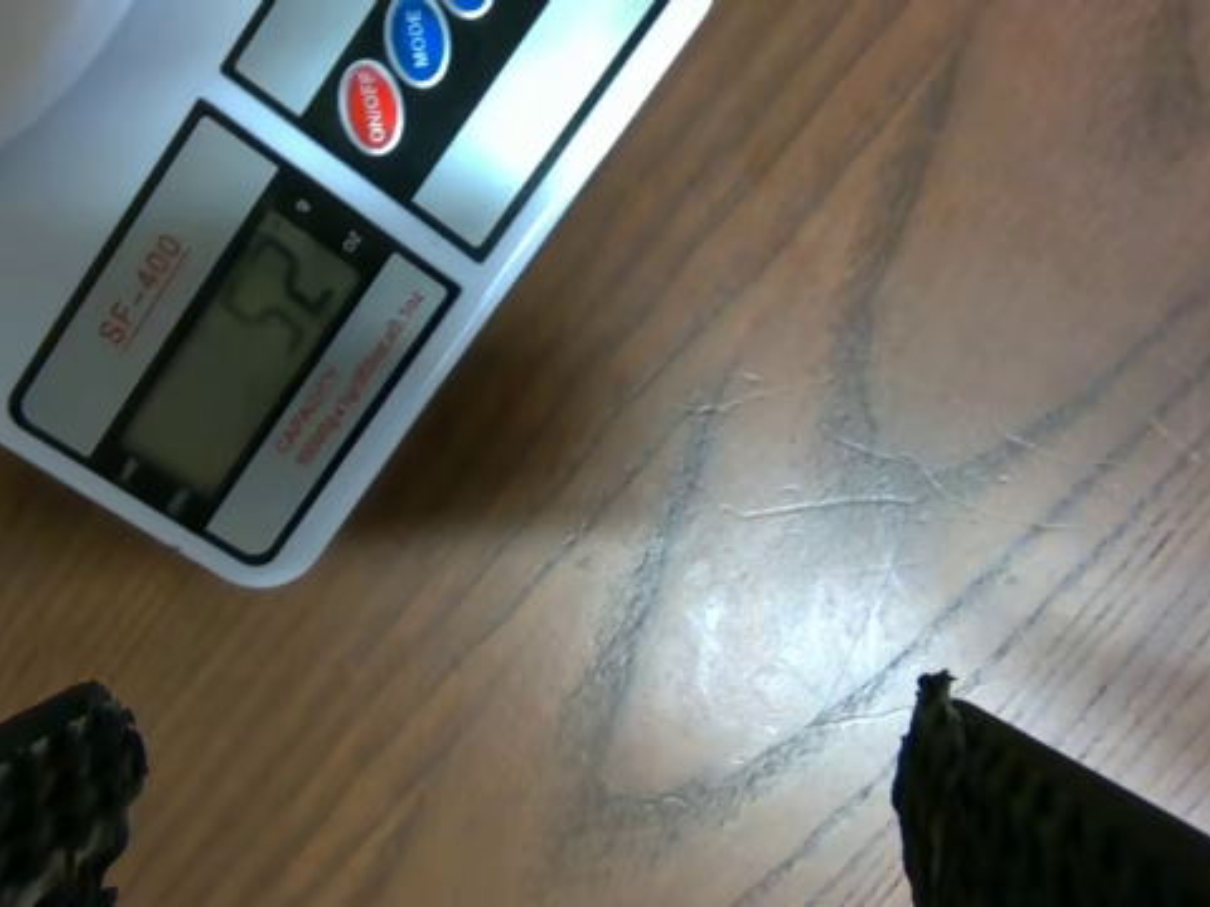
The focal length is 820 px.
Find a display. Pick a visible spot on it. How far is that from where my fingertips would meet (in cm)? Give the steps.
Where the fingertips would meet: pixel (518, 743), depth ~ 9.5 cm
Display: pixel (278, 306), depth ~ 15.1 cm
Ahead = object depth - fingertip depth = 15.1 - 9.5 = 5.6 cm
Right of the fingertips ~ -4.5 cm
Down from the fingertips ~ -6.1 cm
Straight-line distance = sqrt(ahead**2 + right**2 + down**2) = sqrt(5.6**2 + (-4.5)**2 + (-6.1)**2) = 9.4 cm
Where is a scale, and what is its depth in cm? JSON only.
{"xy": [187, 290], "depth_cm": 14.8}
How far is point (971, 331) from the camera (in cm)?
17.1
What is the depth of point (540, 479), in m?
0.175
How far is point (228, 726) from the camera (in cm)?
18.3
